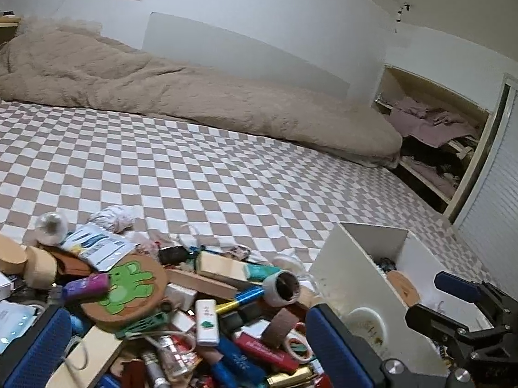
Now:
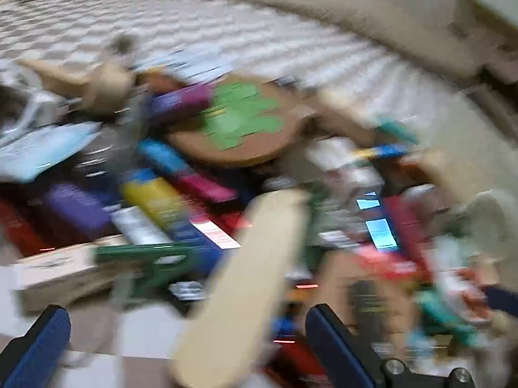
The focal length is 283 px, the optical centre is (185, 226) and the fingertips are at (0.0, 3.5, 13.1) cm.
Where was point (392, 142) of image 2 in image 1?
[257, 287]
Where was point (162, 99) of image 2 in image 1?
[75, 284]
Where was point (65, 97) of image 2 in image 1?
[13, 276]
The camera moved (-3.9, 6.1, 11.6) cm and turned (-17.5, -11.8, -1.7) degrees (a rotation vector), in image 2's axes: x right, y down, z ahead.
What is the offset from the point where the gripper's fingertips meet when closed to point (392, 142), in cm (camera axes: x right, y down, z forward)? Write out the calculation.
In image 1: (257, 287)
Lens distortion: too large to triangulate
Estimated depth ≈ 22.0 cm
Right of the camera ≈ 20.9 cm
Down from the camera ≈ -8.6 cm
From the fingertips = (right, down, depth) - fingertips = (20.9, -8.6, 22.0) - (0.0, 3.5, 13.1) = (20.9, -12.1, 8.9) cm
Between the fingers? no
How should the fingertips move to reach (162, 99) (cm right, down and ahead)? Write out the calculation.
In image 1: (75, 284)
Lens distortion: too large to triangulate
Estimated depth ≈ 18.3 cm
Right of the camera ≈ -1.6 cm
Down from the camera ≈ -8.9 cm
From the fingertips = (right, down, depth) - fingertips = (-1.6, -8.9, 18.3) - (0.0, 3.5, 13.1) = (-1.6, -12.4, 5.2) cm
Between the fingers? no
